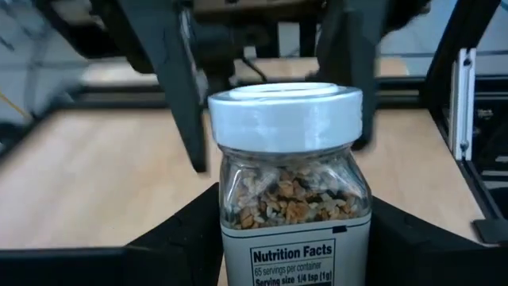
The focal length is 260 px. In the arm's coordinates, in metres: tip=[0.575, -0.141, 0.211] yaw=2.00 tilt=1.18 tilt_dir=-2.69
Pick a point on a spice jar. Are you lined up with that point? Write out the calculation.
Spice jar: at (290, 198)
Going straight down, the gripper lands at: (279, 190)
Error right in the image: about 0.001 m
Error up in the image: about -0.028 m
Image right, in the arm's axes = (cos(yaw), sin(yaw)) = (cos(2.00), sin(2.00)) = (-0.416, 0.909)
Image up, in the arm's axes = (-sin(yaw), cos(yaw)) = (-0.909, -0.416)
Move = error right * image right + error up * image up = 0.001 * (-0.416, 0.909) + (-0.028) * (-0.909, -0.416) = (0.025, 0.013) m
Target = tip + move = (0.575, -0.141) + (0.025, 0.013) = (0.600, -0.128) m
Length of the move = sqrt(0.025^2 + 0.013^2) = 0.028 m
Lined up (within 0.02 m)? 0.028 >= 0.02, so no
